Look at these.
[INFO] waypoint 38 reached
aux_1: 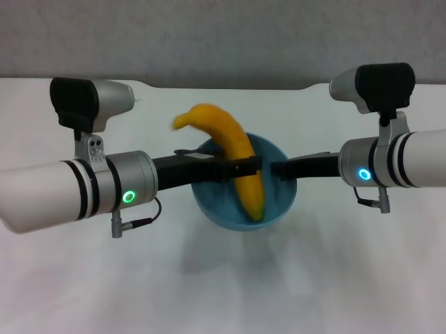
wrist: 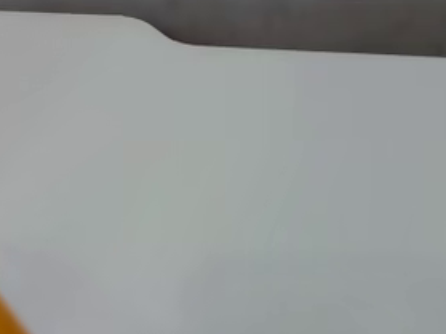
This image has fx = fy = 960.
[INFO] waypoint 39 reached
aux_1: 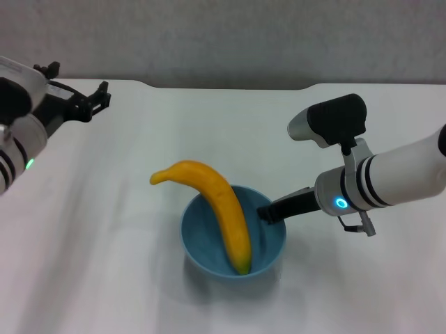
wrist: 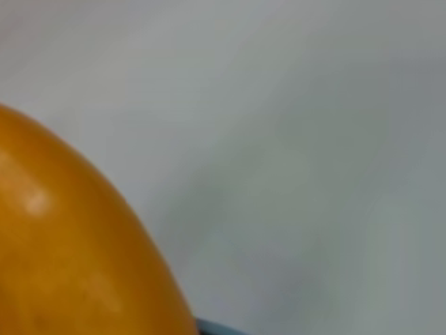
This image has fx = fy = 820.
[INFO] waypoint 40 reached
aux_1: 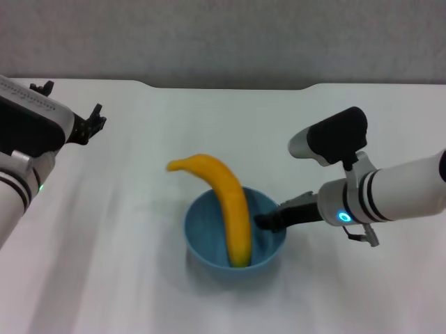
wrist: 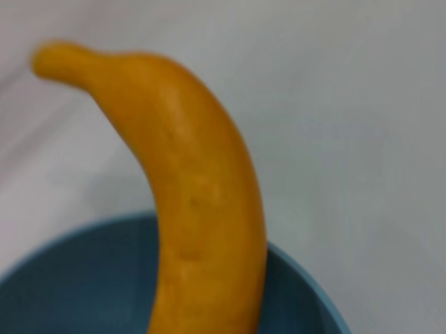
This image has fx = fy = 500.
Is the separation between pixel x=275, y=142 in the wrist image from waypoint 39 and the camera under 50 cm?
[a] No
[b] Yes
[b]
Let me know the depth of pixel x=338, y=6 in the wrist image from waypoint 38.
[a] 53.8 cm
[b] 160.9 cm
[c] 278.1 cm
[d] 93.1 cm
[a]
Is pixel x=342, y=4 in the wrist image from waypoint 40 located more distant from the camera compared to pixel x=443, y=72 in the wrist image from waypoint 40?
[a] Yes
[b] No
[a]
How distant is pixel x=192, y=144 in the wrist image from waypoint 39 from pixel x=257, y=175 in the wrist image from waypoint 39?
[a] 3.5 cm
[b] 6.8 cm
[a]
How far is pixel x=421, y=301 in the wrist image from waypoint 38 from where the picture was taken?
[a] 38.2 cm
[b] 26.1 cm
[a]
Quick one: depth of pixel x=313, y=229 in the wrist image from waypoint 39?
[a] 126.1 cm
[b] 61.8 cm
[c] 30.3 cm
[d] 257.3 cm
[c]
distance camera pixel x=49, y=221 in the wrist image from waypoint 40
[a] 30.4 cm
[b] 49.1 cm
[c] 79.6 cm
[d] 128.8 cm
[a]
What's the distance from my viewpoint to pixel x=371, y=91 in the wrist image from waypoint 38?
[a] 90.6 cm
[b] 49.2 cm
[b]
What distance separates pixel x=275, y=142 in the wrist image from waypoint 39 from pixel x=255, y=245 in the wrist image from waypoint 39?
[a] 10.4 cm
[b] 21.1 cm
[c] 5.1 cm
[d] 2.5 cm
[c]
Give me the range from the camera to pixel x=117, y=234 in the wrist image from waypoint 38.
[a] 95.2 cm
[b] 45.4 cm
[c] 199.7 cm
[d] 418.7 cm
[b]
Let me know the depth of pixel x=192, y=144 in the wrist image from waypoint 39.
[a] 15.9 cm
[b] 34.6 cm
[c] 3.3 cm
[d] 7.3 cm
[b]
